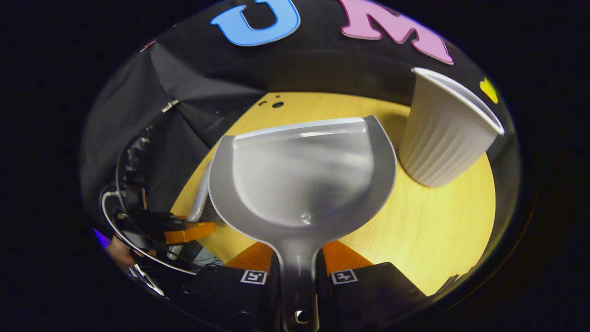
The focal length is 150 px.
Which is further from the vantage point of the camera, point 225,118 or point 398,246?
point 225,118

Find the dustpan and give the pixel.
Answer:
(302, 177)

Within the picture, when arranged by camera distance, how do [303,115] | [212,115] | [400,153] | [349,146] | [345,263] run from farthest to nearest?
[212,115] → [303,115] → [400,153] → [349,146] → [345,263]

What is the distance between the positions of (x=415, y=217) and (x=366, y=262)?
18.2 cm

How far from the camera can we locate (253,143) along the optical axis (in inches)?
6.68

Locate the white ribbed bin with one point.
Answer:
(442,133)

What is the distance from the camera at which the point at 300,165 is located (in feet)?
0.505

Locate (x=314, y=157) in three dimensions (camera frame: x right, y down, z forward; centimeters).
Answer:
(2.0, -1.5, 15.2)

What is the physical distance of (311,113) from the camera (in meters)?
0.353

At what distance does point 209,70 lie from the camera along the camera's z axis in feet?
1.280

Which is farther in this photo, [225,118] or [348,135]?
[225,118]

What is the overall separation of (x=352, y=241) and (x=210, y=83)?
0.745 metres

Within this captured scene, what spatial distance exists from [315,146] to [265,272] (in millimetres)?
137

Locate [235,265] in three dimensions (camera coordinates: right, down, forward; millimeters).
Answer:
(-40, 72, 72)

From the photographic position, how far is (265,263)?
7.9 centimetres

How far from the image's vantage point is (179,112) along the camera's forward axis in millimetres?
465

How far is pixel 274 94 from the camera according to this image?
19.29 inches

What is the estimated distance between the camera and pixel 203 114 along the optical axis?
0.531 m

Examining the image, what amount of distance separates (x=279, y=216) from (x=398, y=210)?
0.190m
